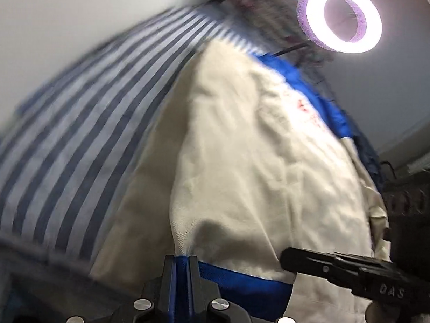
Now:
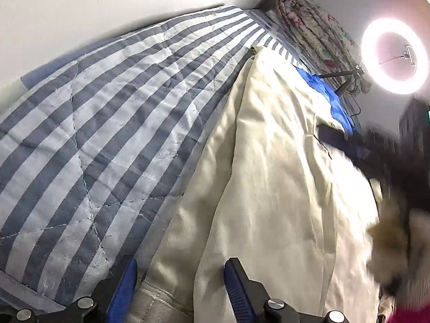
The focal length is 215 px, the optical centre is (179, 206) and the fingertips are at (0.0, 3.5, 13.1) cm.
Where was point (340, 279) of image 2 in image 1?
[311, 226]
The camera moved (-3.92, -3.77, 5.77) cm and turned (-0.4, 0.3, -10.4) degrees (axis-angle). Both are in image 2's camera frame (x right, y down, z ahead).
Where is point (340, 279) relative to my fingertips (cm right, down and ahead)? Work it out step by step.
Match in image 1: (311, 226)
Lens distortion: too large to triangulate
Depth ≈ 22.8 cm
Right of the camera ≈ 22.9 cm
Down from the camera ≈ 10.3 cm
From the fingertips = (right, down, depth) − fingertips = (22.9, 10.3, 22.8) − (0.0, 3.5, 13.1) = (22.9, 6.8, 9.7) cm
Would closing now pinch that exact spot? no
